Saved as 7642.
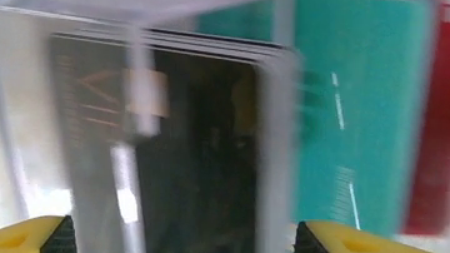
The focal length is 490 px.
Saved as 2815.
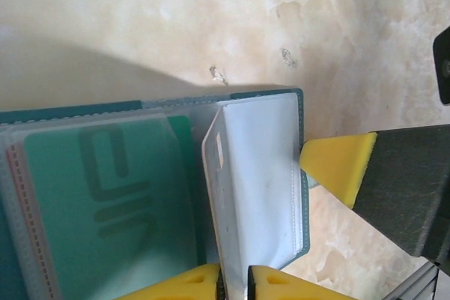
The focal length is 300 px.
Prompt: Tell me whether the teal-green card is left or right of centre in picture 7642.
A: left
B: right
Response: B

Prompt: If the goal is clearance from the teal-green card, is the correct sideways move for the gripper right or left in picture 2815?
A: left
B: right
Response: B

